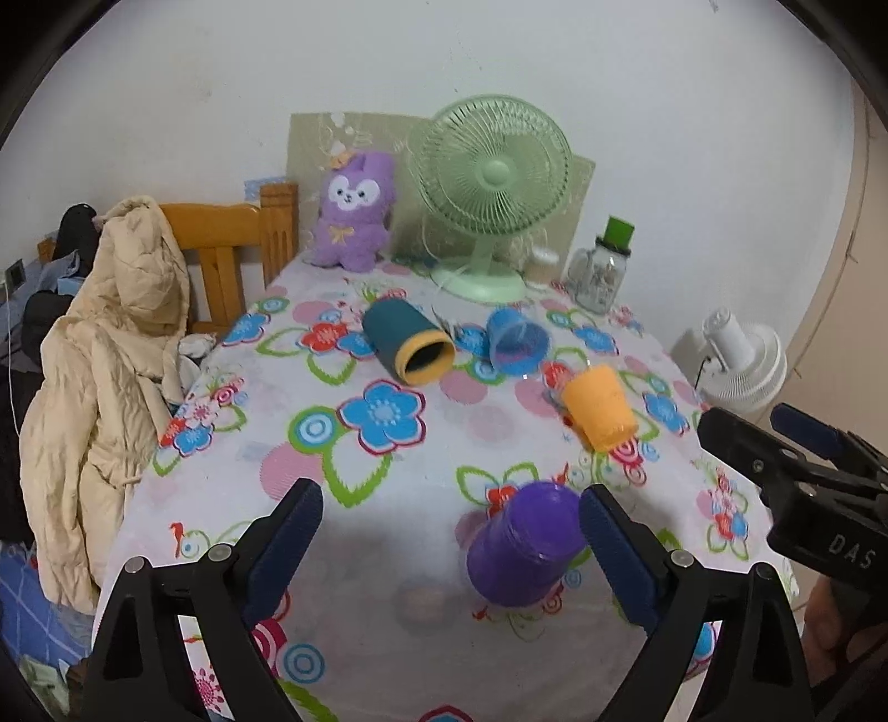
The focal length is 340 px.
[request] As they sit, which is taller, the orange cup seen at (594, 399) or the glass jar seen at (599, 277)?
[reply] It's the glass jar.
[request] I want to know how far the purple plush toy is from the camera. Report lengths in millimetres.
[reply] 493 millimeters, roughly.
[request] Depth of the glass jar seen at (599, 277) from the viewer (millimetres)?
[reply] The glass jar seen at (599, 277) sits about 560 millimeters away.
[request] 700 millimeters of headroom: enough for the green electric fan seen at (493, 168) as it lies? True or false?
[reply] true
